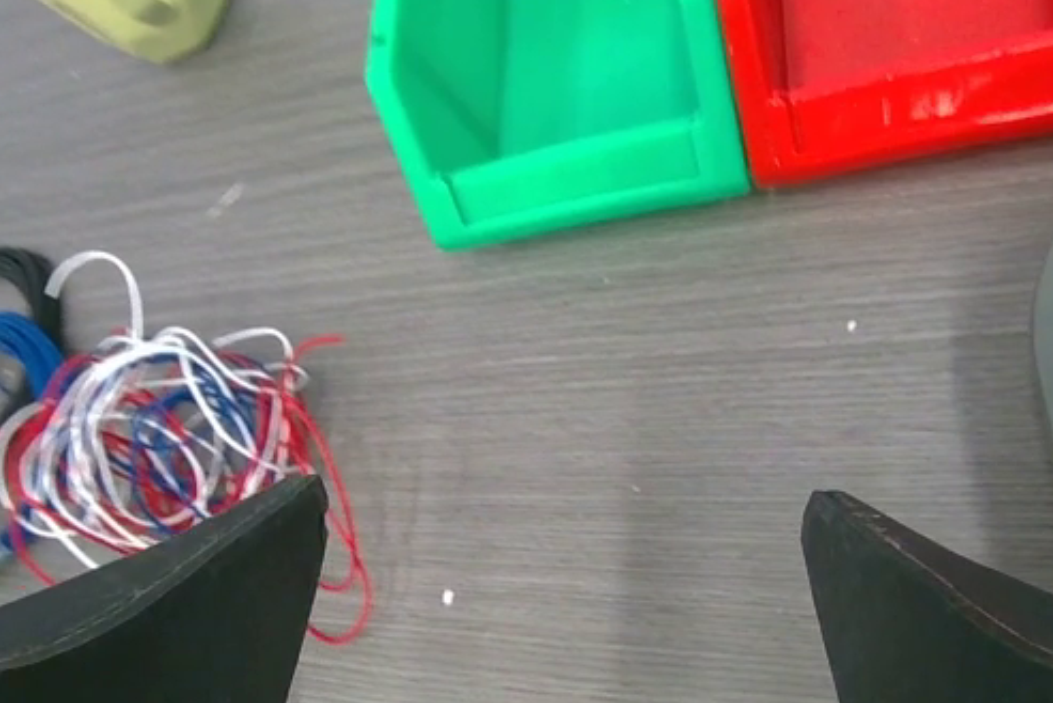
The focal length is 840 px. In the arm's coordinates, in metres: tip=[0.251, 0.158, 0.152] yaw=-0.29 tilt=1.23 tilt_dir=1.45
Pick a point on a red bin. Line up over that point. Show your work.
Red bin: at (898, 30)
Where the gripper would land: (740, 593)
Gap right in the picture ≈ 0.069 m
Gap up in the picture ≈ 0.195 m
Picture right, in the arm's axes = (cos(yaw), sin(yaw)) = (cos(-0.29), sin(-0.29)) = (0.958, -0.286)
Picture up, in the arm's axes = (-sin(yaw), cos(yaw)) = (0.286, 0.958)
Move = gap right × picture right + gap up × picture up = 0.069 × (0.958, -0.286) + 0.195 × (0.286, 0.958) = (0.122, 0.167) m
Goal = tip + move = (0.251, 0.158) + (0.122, 0.167) = (0.373, 0.325) m
Distance to move = √(0.122² + 0.167²) = 0.207 m
Already lined up (within 0.02 m)? 0.207 ≥ 0.02, so no
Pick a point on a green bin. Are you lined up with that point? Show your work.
Green bin: at (552, 77)
Where the gripper would land: (740, 593)
Gap right in the picture ≈ -0.066 m
Gap up in the picture ≈ 0.215 m
Picture right, in the arm's axes = (cos(yaw), sin(yaw)) = (cos(-0.29), sin(-0.29)) = (0.958, -0.286)
Picture up, in the arm's axes = (-sin(yaw), cos(yaw)) = (0.286, 0.958)
Move = gap right × picture right + gap up × picture up = -0.066 × (0.958, -0.286) + 0.215 × (0.286, 0.958) = (-0.002, 0.225) m
Goal = tip + move = (0.251, 0.158) + (-0.002, 0.225) = (0.249, 0.383) m
Distance to move = √((-0.002)² + 0.225²) = 0.225 m
Lined up (within 0.02 m)? 0.225 ≥ 0.02, so no
